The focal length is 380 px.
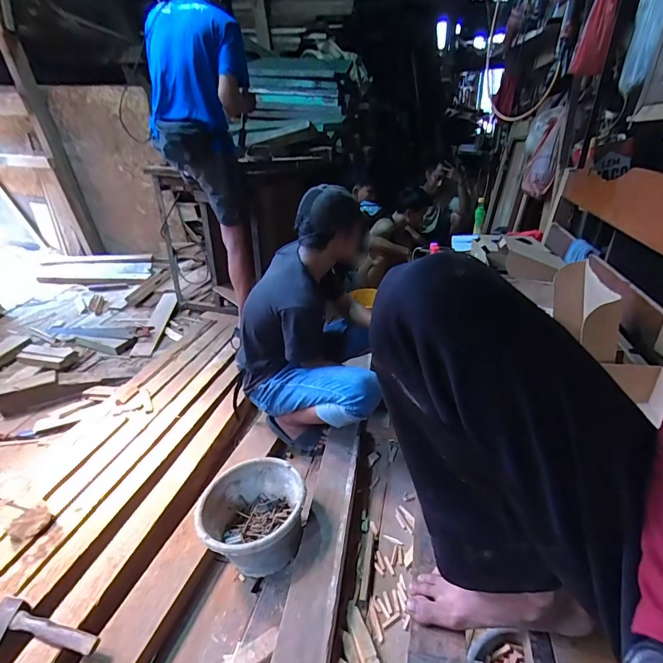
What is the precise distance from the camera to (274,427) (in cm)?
145.3

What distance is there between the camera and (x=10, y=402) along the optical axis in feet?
5.49

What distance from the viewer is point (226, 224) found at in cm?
194.3

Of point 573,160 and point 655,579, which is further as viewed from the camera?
point 573,160

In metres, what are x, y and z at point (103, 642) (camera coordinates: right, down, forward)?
(-0.488, 0.680, 0.868)

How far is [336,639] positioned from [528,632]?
59.0 centimetres

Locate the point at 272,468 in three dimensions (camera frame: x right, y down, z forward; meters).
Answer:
(-0.170, 0.415, 1.162)

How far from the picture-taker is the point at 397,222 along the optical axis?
242.4 centimetres

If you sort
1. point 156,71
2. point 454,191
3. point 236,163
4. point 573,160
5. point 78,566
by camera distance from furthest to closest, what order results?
1. point 454,191
2. point 236,163
3. point 156,71
4. point 573,160
5. point 78,566

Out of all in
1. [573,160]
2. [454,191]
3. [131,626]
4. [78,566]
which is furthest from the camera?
[454,191]

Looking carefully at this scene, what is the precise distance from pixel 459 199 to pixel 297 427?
6.816 feet

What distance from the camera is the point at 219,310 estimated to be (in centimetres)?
249.4

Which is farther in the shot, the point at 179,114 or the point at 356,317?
the point at 179,114

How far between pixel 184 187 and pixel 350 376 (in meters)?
1.58

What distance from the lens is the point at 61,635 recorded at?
2.821ft

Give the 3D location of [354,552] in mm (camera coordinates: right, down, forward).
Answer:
(73, 642, 1081)

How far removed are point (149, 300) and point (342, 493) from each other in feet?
6.65

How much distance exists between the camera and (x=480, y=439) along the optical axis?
312 mm

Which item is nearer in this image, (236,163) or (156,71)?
(156,71)

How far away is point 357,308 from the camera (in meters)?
1.48

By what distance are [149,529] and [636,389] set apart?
1.30 meters

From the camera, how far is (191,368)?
5.823 ft

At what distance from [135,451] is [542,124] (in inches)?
77.59
